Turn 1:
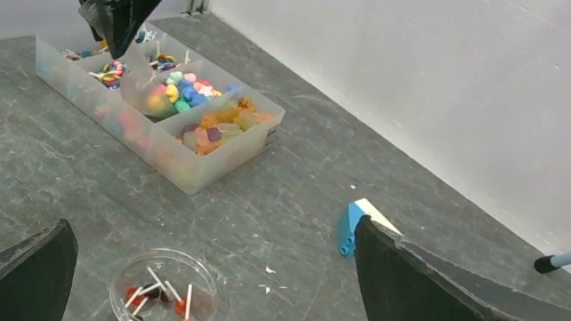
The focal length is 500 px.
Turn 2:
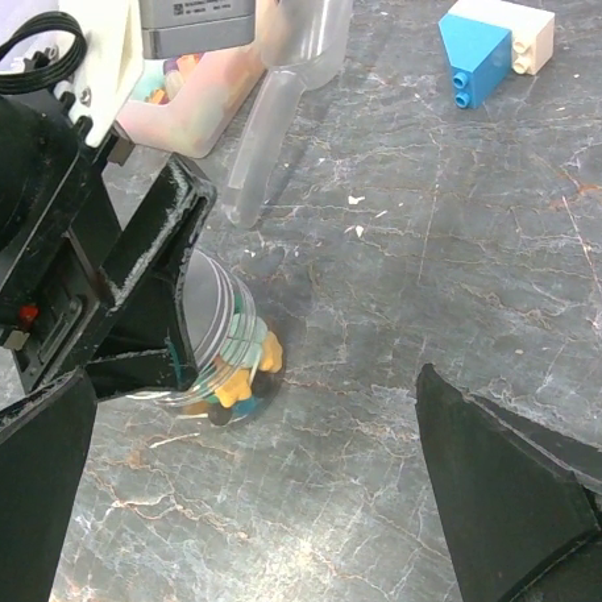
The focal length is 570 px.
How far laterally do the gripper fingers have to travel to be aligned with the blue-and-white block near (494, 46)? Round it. About 14 cm to the right, I think.
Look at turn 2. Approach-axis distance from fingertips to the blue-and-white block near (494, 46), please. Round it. I'd say 26 cm.
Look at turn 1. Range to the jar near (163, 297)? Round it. It's about 43 cm away.
